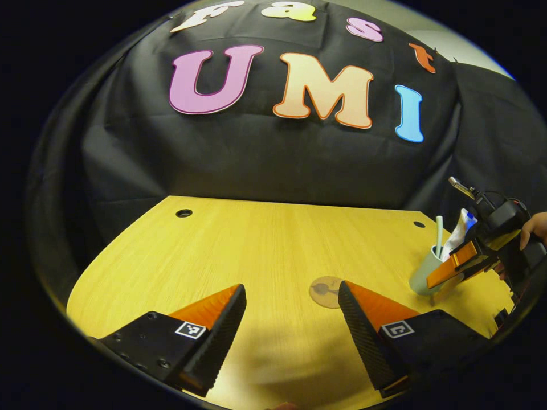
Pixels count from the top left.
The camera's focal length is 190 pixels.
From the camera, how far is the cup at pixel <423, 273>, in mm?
~244 mm

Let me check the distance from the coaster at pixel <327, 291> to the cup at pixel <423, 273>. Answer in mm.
~204 mm

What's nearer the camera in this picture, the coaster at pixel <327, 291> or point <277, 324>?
point <277, 324>

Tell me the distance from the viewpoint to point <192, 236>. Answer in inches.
~16.8 in

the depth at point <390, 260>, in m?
~0.373 m

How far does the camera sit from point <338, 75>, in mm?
~414 mm

